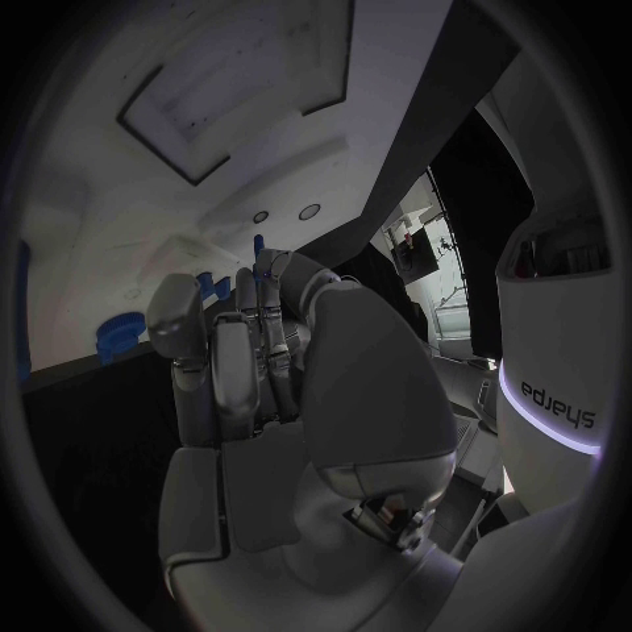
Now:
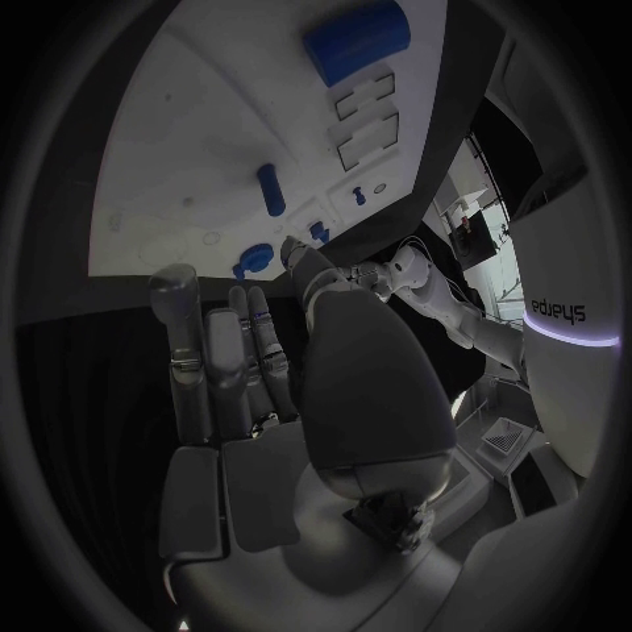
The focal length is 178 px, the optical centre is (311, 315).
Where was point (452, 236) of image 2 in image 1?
[394, 251]
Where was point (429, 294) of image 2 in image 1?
hidden
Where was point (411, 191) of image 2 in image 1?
[359, 215]
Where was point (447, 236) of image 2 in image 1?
[389, 252]
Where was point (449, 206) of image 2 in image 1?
[393, 223]
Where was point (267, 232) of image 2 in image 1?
[116, 305]
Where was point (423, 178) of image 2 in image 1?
[378, 196]
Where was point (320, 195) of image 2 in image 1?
[185, 235]
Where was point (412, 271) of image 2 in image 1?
hidden
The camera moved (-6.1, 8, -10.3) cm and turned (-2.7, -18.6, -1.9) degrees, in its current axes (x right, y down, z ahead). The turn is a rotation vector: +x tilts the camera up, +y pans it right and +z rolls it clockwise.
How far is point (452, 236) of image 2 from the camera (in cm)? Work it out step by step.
Match in image 1: (394, 251)
Lens distortion: too large to triangulate
Estimated depth ~ 132.2 cm
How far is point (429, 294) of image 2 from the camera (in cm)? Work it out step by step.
Match in image 1: hidden, so can't triangulate
Estimated depth ~ 40.1 cm
